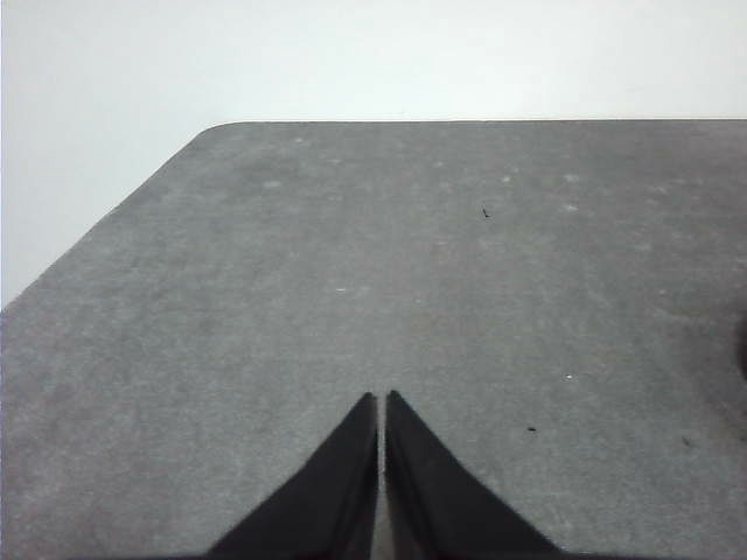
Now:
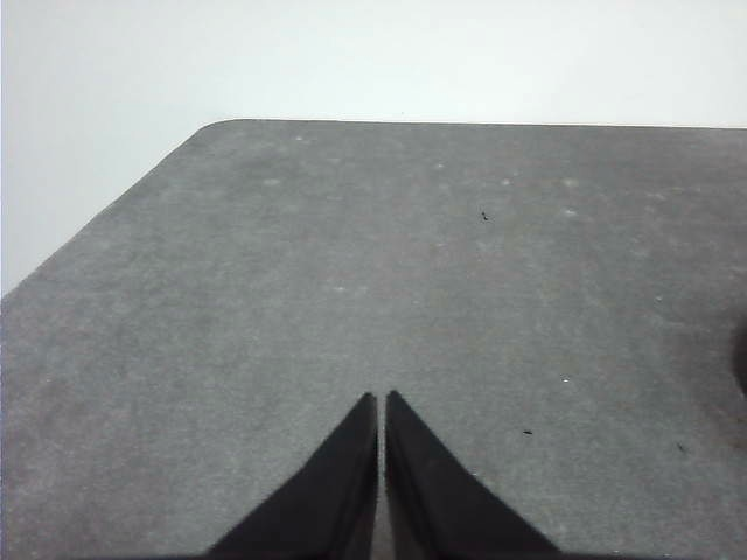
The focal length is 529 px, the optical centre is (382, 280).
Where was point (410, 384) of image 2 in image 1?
[413, 383]
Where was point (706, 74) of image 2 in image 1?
[706, 65]
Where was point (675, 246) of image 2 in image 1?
[677, 239]
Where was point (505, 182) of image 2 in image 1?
[506, 179]
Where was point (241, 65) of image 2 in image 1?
[239, 68]
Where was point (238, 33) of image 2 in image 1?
[236, 36]
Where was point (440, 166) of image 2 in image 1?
[440, 164]
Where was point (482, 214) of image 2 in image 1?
[483, 211]
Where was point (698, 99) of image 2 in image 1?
[699, 91]
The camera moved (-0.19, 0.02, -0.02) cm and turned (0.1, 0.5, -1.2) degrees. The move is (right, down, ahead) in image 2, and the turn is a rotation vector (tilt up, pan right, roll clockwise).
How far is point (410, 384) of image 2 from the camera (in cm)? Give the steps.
Same point in image 1: (413, 383)
Lens distortion: small
Corrected for the turn = (413, 383) rotated by (-0.1, -0.5, 1.2) degrees = (406, 384)
Shift in x = 406 - 410 = -4 px, too small to triangulate
Estimated depth ≈ 29.4 cm
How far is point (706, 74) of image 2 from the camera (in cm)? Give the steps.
Same point in image 1: (706, 65)
Lens distortion: small
Corrected for the turn = (706, 65) rotated by (-0.1, -0.5, 1.2) degrees = (704, 74)
Shift in x = 704 - 706 = -2 px, too small to triangulate
Estimated depth ≈ 64.9 cm
